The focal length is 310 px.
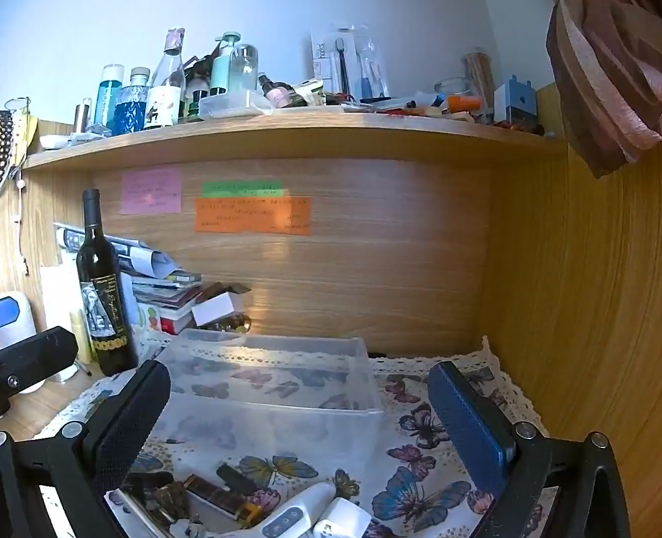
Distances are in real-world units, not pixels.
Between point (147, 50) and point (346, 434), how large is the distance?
0.752 m

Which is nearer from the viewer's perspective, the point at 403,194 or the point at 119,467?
the point at 119,467

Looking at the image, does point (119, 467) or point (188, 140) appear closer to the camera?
point (119, 467)

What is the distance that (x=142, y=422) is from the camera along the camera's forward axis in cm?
7.0

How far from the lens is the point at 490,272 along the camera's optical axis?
47.1cm

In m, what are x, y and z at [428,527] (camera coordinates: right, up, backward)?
(0.086, -0.206, -0.174)

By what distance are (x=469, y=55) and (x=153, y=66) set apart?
58.8cm

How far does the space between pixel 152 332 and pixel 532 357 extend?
1.811ft

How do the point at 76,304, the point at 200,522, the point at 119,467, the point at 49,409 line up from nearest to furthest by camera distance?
the point at 119,467
the point at 200,522
the point at 49,409
the point at 76,304

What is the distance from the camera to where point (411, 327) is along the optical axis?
53.0cm

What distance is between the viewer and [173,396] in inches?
9.89

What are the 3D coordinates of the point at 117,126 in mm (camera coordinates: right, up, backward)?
(-275, 194, -301)

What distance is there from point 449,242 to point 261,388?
0.377 metres

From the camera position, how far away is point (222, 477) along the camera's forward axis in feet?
0.759

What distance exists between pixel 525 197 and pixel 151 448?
55.5cm

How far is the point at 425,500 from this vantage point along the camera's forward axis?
0.718ft

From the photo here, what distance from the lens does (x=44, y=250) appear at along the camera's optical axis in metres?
0.364

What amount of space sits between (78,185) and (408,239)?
2.084 feet

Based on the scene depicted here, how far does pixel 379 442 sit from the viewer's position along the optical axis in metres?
0.300

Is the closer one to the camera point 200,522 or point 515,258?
point 200,522

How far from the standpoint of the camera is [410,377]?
1.439ft

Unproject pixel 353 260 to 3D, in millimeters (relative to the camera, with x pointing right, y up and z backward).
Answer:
(38, 14, -512)

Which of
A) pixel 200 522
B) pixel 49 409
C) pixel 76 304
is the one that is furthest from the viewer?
pixel 76 304
